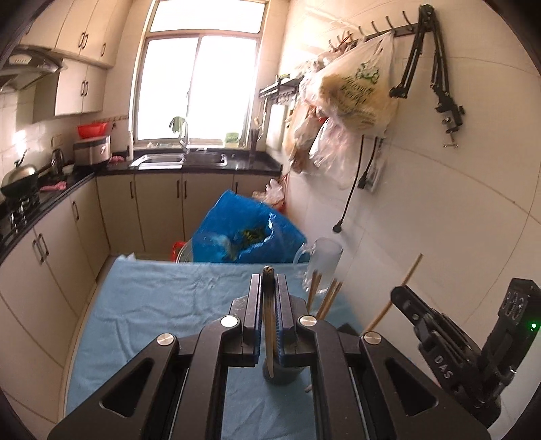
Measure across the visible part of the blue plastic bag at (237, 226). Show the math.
True span: about 40.7 cm
Opposite edges: (198, 226), (296, 227)
Span in the image = sqrt((296 - 198)^2 + (227 - 226)^2) = 98 px
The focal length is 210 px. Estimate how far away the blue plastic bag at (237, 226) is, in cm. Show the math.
Distance = focal length * true span / span in the image = 210 * 40.7 / 98 = 87.2 cm
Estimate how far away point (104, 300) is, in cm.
39.6
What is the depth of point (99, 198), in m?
1.207
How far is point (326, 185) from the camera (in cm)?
89.6
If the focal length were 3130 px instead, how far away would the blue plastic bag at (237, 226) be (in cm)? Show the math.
Distance = focal length * true span / span in the image = 3130 * 40.7 / 98 = 1299.9 cm
